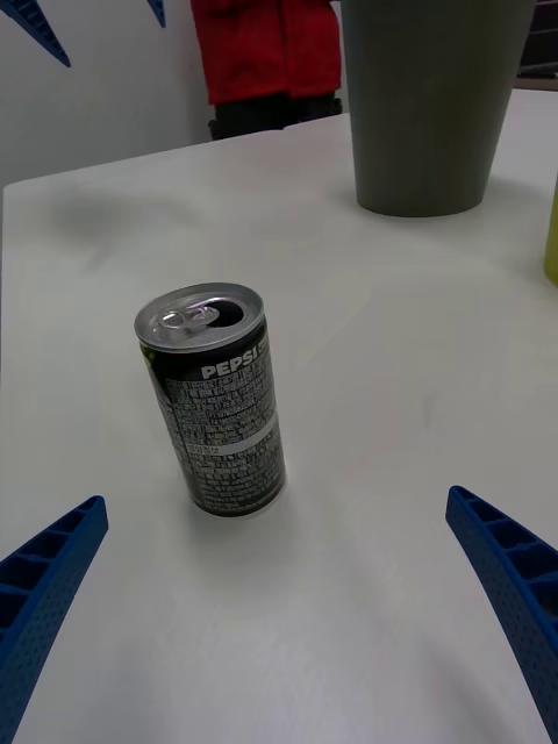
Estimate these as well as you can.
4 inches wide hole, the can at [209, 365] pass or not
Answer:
Yes.
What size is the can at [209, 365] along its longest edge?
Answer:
4 inches.
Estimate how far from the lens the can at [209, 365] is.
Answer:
7 inches.
